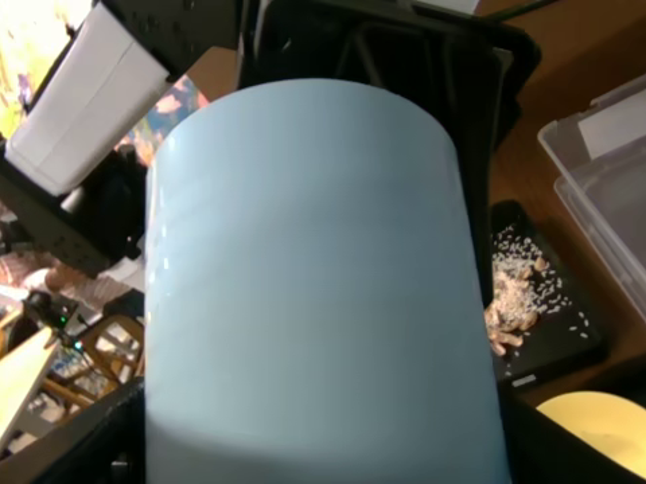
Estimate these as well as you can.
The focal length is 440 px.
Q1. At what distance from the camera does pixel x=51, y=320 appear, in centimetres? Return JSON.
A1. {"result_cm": 145.4}

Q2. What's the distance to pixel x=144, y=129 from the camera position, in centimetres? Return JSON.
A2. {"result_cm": 247.5}

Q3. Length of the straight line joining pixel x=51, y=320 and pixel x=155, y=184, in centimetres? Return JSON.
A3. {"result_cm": 165.5}

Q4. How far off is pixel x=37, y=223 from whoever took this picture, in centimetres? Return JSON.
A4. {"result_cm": 35.5}

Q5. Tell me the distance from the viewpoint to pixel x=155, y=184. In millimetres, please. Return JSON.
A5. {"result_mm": 92}

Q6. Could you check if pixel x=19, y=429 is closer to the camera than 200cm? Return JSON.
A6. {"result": true}

